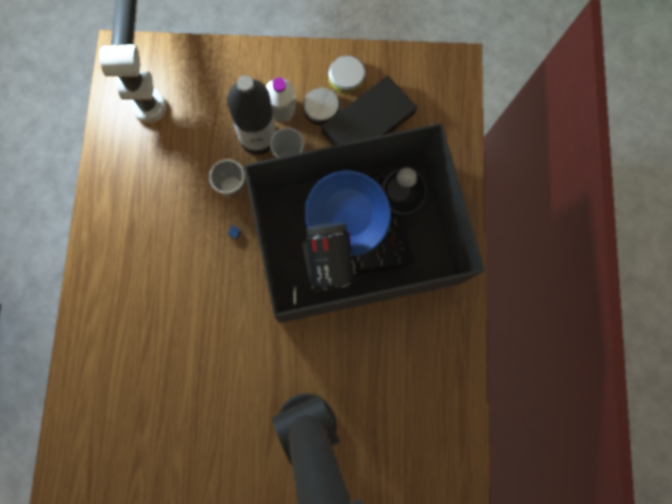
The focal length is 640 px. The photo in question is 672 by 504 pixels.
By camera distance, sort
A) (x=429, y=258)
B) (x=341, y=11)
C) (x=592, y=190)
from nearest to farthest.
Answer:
(x=592, y=190) < (x=429, y=258) < (x=341, y=11)

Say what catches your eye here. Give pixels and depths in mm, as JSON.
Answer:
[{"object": "bottle", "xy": [282, 99], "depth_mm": 1377}, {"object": "cup", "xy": [227, 177], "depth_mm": 1460}, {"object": "plate", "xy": [351, 208], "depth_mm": 1289}]

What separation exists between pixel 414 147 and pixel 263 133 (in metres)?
0.33

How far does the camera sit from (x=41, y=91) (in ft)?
7.98

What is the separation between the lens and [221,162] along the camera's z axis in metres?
1.38

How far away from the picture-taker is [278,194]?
146.0 centimetres

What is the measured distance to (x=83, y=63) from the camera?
8.059 feet

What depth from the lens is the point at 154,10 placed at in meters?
2.50

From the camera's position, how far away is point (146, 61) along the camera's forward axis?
1.50 m

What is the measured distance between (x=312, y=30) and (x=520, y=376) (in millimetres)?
1525

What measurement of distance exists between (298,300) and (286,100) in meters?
0.44

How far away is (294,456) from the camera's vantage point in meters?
1.07

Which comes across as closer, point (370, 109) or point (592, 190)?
point (592, 190)

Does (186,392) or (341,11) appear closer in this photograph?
(186,392)

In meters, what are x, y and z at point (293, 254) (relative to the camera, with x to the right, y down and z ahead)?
(-0.095, 0.006, 1.439)

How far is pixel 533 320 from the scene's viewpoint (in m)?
1.68

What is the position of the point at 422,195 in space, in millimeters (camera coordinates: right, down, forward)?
(183, -121, 1387)

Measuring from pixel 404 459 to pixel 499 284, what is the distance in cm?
76.8
